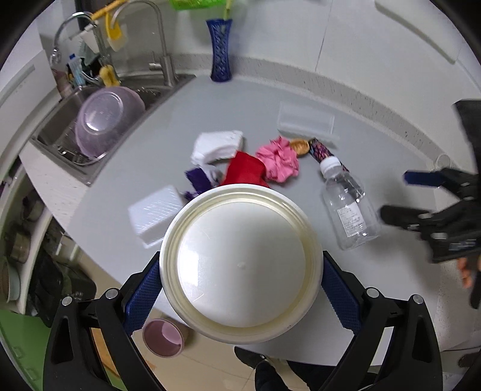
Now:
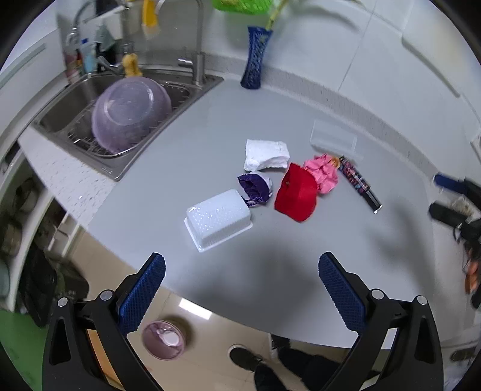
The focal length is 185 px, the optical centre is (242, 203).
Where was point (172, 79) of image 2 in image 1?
[148, 83]
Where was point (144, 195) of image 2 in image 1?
[107, 197]
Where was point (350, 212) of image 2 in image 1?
[321, 202]
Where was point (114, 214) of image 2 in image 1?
[85, 215]
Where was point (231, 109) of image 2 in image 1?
[196, 105]
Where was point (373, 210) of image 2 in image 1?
[353, 197]
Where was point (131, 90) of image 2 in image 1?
[103, 101]
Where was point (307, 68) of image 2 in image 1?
[277, 52]
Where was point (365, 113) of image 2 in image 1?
[348, 91]
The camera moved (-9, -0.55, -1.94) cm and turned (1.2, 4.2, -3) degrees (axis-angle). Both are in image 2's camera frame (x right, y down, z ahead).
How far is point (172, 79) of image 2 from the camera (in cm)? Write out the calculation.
Same point in image 1: (148, 83)
Lens distortion: too large to triangulate
Estimated depth: about 42.5 cm
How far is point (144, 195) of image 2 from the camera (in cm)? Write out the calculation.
Same point in image 1: (107, 197)
Lens distortion: too large to triangulate
Estimated depth: about 24.3 cm
